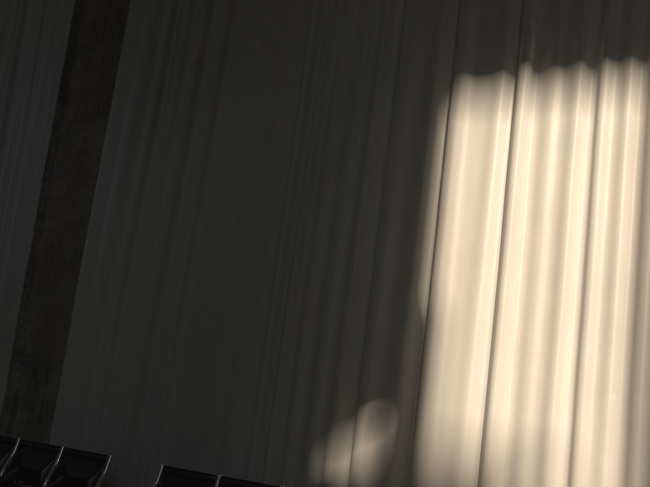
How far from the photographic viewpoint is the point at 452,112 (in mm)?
6344

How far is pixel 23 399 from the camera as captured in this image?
27.2 feet

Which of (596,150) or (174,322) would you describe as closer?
(596,150)

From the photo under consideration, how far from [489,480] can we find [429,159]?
2.74m

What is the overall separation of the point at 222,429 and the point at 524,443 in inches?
112

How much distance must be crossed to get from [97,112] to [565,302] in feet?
19.7

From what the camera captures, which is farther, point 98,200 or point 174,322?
point 98,200

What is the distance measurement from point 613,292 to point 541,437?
1209 millimetres

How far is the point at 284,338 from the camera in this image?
6.57 meters

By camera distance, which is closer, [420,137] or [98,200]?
[420,137]

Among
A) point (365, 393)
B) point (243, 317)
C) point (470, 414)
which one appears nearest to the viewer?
point (470, 414)

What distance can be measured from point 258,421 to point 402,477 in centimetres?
144

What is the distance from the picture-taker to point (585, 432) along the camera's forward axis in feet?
16.9

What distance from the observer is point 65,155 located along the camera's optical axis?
29.5 ft

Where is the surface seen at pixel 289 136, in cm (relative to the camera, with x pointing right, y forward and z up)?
(-34, 723, 103)

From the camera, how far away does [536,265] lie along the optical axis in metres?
5.68

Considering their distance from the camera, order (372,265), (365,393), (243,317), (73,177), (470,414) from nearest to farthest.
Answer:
(470,414)
(365,393)
(372,265)
(243,317)
(73,177)

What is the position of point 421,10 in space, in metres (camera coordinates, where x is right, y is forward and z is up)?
(0.88, 6.83, 2.11)

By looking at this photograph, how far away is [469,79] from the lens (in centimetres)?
639

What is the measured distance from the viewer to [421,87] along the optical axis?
21.8 feet

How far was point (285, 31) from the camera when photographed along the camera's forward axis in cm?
756

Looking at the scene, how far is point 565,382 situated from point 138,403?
13.7ft

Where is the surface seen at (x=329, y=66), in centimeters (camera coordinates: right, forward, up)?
(5, 720, 169)
